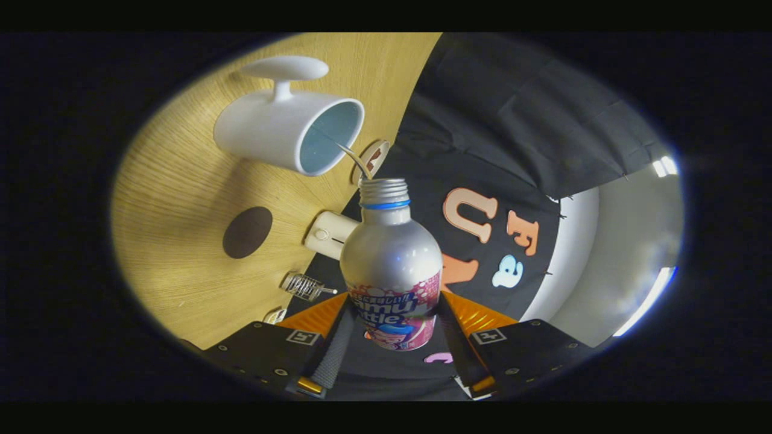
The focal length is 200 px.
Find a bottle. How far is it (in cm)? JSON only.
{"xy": [389, 255], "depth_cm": 10.2}
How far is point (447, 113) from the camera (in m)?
0.68
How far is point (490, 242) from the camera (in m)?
0.88
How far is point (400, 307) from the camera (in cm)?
11.0
